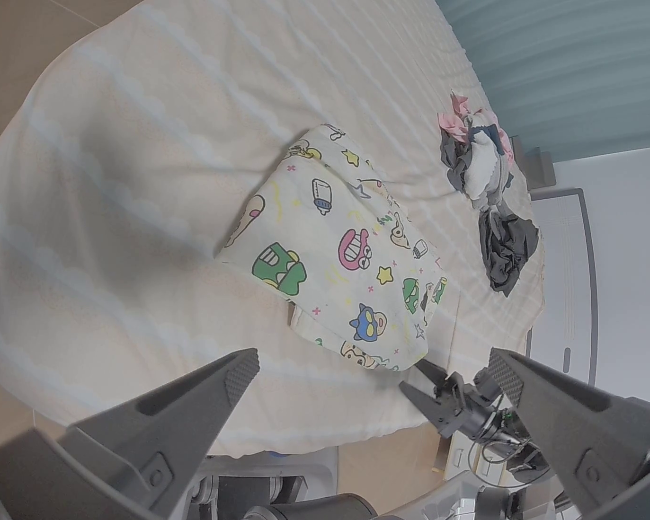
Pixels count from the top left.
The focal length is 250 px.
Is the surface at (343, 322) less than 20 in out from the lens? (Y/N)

Y

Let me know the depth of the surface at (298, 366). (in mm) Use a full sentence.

From the viewpoint of this photo, the surface at (298, 366) is 258 mm away.

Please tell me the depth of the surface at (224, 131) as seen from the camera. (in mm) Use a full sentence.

From the viewpoint of this photo, the surface at (224, 131) is 219 mm away.

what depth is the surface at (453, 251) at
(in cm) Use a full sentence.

From the lens, the surface at (453, 251) is about 51.1 cm away.

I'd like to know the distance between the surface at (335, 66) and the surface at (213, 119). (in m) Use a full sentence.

The vector from the surface at (335, 66) to the surface at (213, 119) has a length of 0.224 m.

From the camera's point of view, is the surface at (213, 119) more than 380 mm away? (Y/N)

N

